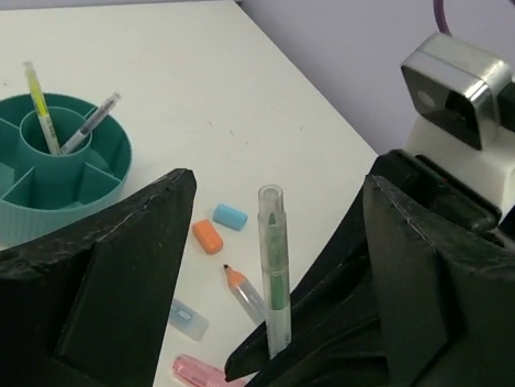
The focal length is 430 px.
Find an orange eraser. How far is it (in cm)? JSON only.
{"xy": [206, 238], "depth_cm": 52.4}
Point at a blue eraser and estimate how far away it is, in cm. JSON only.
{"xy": [230, 217], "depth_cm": 56.0}
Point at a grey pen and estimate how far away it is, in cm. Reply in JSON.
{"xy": [90, 123], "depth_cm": 41.0}
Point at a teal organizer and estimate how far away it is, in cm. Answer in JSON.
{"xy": [46, 186], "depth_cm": 41.2}
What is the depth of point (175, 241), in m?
0.13
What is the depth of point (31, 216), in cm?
37.4
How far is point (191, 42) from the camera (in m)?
0.80
